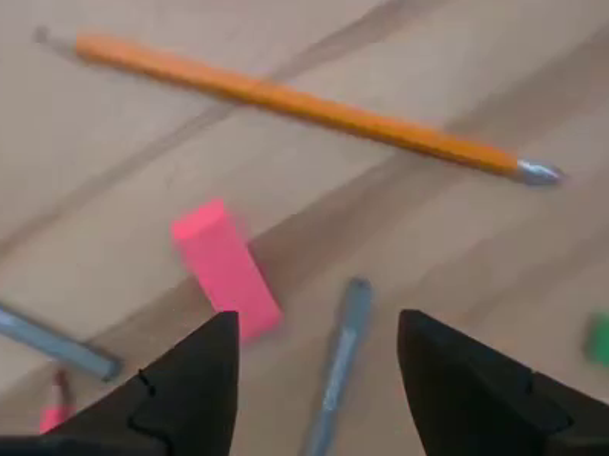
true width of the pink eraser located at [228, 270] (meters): 0.021
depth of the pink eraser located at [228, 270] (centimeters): 18.3
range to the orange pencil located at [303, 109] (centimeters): 17.4
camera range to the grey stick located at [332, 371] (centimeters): 19.1
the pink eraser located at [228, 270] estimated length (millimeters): 52
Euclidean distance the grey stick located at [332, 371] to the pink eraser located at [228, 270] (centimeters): 5.6
